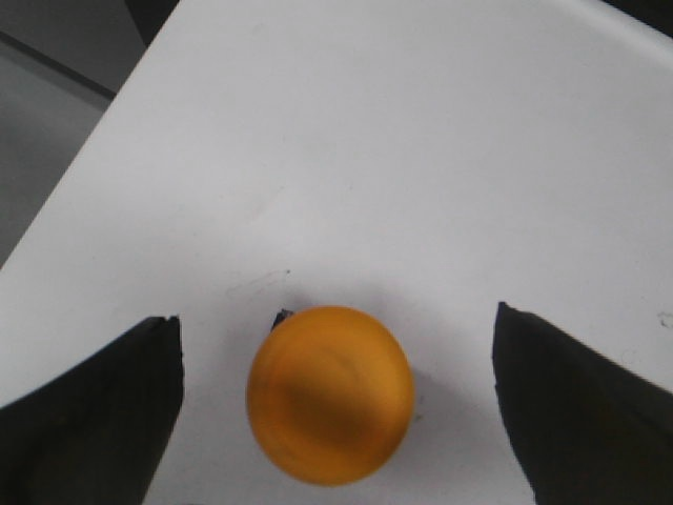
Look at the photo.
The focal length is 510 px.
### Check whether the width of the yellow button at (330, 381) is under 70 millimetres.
Yep.

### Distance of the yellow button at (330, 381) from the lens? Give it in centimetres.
12

